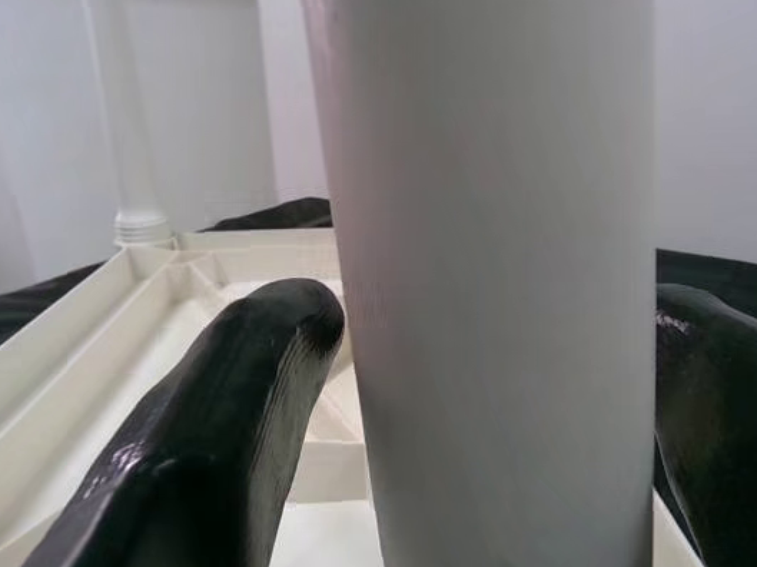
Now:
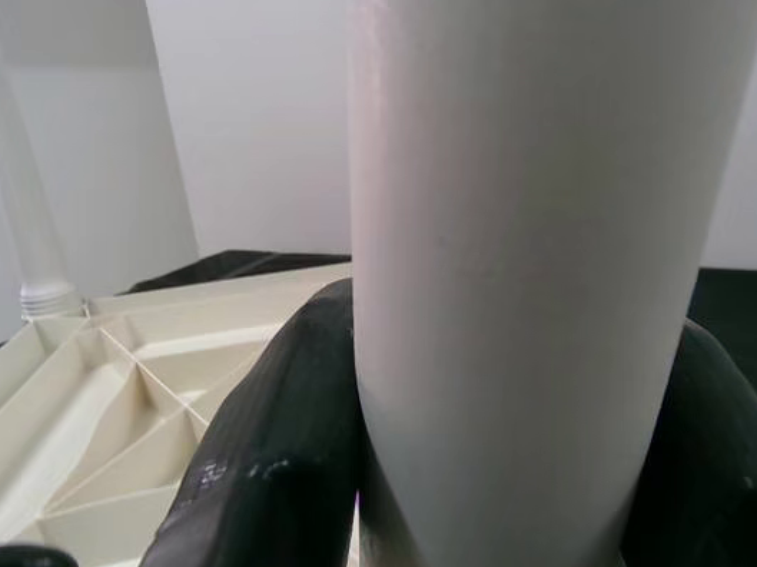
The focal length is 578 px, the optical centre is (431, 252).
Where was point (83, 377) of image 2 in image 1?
[170, 310]
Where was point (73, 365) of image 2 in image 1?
[162, 297]
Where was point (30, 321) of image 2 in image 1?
[124, 247]
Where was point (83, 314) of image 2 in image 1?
[172, 246]
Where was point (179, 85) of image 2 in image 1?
[276, 24]
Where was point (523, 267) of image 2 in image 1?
out of view
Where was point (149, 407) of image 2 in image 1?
hidden
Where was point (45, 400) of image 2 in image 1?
[134, 328]
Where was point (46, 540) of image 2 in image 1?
hidden
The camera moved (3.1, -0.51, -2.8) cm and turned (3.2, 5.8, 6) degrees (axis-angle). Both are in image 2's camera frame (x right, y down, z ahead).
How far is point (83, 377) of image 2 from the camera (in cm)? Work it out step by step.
In image 1: (170, 310)
Lens distortion: small
Without the rotation = (170, 310) rotated by (-3.2, -5.8, -6) degrees = (103, 379)
Disparity in x = 103 - 83 = 20 px
Pixels from centre = 103 - 431 = -328 px
Depth = (focal length * move right - pixels from centre * move ahead) / disparity = (578 * 3.1 - (-328) * (-2.8)) / 20 = (1791.8 - 918.4) / 20 = 873.4 / 20 = 43.7 cm
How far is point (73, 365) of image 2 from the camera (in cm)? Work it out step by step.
In image 1: (162, 297)
Lens distortion: small
Without the rotation = (162, 297) rotated by (-3.2, -5.8, -6) degrees = (93, 366)
Disparity in x = 93 - 73 = 20 px
Pixels from centre = 93 - 431 = -338 px
Depth = (focal length * move right - pixels from centre * move ahead) / disparity = (578 * 3.1 - (-338) * (-2.8)) / 20 = (1791.8 - 946.4) / 20 = 845.4 / 20 = 42.3 cm
